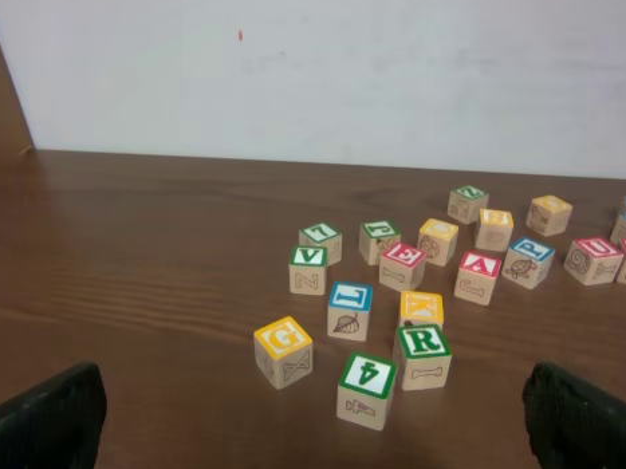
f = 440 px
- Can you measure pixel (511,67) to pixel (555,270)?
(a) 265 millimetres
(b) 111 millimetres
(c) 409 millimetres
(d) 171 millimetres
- a
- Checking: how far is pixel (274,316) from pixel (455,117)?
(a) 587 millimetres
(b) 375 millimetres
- b
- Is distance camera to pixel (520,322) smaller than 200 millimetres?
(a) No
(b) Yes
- a
